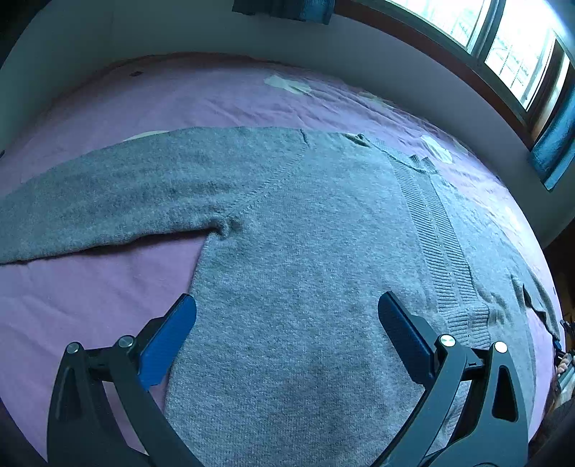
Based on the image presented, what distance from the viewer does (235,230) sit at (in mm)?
160

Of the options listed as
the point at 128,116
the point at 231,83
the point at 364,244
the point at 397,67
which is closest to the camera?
the point at 364,244

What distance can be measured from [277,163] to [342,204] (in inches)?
3.08

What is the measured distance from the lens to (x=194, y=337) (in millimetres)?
108

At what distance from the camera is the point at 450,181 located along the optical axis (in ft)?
1.130

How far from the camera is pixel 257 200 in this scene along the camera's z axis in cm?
18.3

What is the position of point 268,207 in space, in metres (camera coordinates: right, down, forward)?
(-0.015, -0.022, 0.181)

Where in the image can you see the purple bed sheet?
[90, 298]

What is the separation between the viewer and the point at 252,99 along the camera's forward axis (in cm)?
31.6

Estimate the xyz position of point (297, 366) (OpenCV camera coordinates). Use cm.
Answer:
(0.6, 7.6, 11.1)

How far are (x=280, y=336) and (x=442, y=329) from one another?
13.6cm

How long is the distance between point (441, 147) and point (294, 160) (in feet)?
1.599

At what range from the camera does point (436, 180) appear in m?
0.312

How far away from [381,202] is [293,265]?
137mm

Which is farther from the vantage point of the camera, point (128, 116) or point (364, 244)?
point (128, 116)

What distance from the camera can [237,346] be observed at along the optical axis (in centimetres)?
11.2

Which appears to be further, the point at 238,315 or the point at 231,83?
the point at 231,83

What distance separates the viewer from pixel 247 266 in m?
0.147
